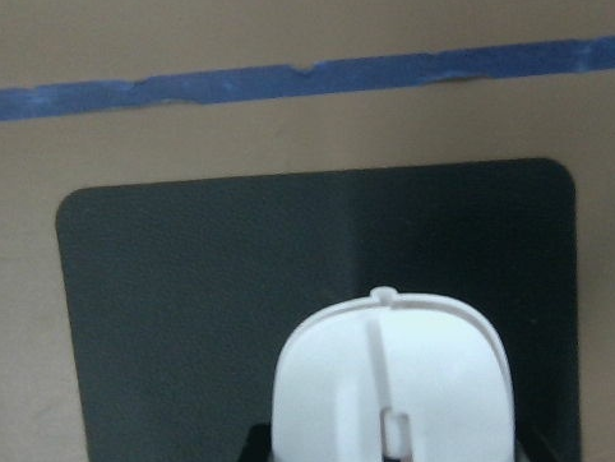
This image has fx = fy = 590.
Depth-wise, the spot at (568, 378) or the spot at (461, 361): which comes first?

the spot at (461, 361)

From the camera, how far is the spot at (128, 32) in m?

about 0.186m

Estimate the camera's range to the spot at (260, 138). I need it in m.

about 0.187m

